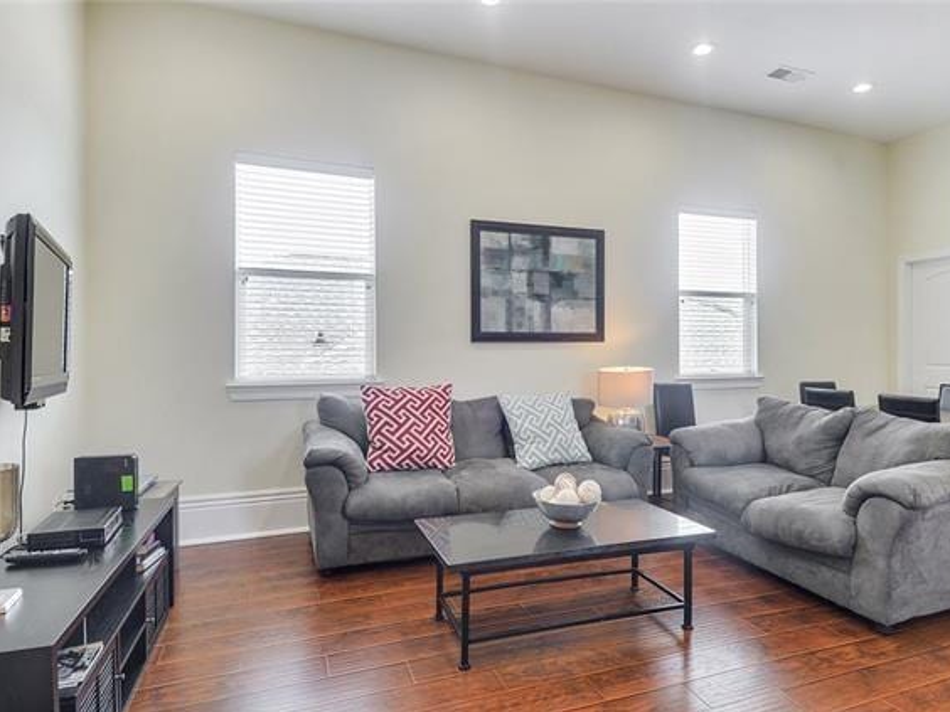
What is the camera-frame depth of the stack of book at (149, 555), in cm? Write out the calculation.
Edge pixels: (161, 541), (135, 570)
Real size across the view ≈ 15.8 cm
Size in pixels = √((161 - 135)² + (570 - 541)²) = 39 px
Focal length ≈ 580 px
Depth = focal length × real size / size in pixels = 580 × 15.8 / 39 = 235.0 cm
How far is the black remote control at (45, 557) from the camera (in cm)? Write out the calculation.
Edge pixels: (3, 557), (85, 557)
Real size across the view ≈ 26.5 cm
Size in pixels = 85 - 3 = 82 px
Depth = focal length × real size / size in pixels = 580 × 26.5 / 82 = 187.4 cm
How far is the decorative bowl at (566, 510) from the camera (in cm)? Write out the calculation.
Edge pixels: (533, 495), (598, 505)
Real size across the view ≈ 26.7 cm
Size in pixels = √((598 - 533)² + (505 - 495)²) = 66 px
Depth = focal length × real size / size in pixels = 580 × 26.7 / 66 = 234.6 cm
